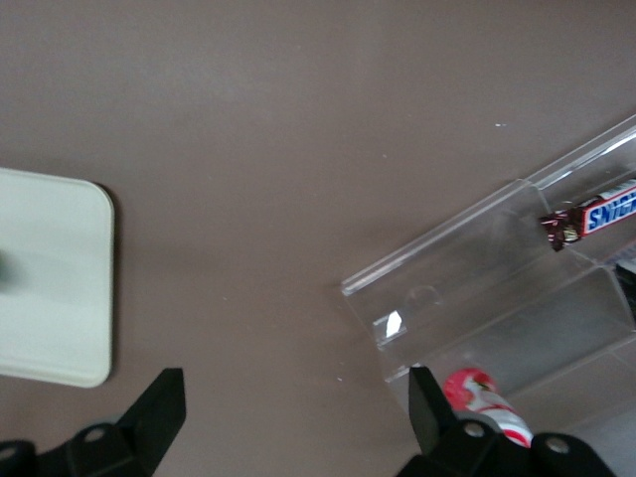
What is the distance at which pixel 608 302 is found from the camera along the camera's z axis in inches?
17.25

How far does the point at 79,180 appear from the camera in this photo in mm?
440

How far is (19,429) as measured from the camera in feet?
1.706

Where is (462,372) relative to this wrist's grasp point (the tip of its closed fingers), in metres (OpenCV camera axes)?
(0.145, 0.075, 0.212)

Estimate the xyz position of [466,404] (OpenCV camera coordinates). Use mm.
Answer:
(124, 143, 327)

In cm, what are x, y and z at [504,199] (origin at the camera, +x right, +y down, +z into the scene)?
(20.0, -4.4, 42.1)

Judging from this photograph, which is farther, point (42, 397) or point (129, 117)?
point (42, 397)

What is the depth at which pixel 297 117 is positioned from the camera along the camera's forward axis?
0.414 metres

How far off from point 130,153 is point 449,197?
0.362 metres

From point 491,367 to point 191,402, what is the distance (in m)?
0.383

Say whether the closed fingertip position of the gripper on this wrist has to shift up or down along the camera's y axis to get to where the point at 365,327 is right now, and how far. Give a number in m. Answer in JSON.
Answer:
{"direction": "down", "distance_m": 0.053}

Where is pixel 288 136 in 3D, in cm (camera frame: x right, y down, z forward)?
(-3.7, -11.2, 41.9)

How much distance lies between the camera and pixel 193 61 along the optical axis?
40.8cm

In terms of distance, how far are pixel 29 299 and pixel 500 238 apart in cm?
57.6

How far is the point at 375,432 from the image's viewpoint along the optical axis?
19.38 inches

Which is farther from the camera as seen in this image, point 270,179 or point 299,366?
point 299,366

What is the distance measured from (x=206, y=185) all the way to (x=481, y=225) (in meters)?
0.314

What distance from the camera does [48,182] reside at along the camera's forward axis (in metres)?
0.443

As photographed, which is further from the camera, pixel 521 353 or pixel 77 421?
pixel 77 421

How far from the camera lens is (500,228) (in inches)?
16.83

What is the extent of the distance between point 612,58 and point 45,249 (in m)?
0.666

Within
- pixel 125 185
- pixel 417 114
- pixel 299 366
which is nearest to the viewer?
pixel 417 114

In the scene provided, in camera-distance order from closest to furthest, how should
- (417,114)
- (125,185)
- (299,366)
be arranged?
(417,114)
(125,185)
(299,366)

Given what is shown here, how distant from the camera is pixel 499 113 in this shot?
1.320 ft

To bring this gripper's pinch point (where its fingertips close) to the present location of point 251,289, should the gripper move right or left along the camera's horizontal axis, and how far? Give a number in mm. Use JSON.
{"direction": "left", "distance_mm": 75}

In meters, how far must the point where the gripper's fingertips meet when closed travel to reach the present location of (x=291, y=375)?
0.348

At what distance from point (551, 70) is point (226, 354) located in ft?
1.597
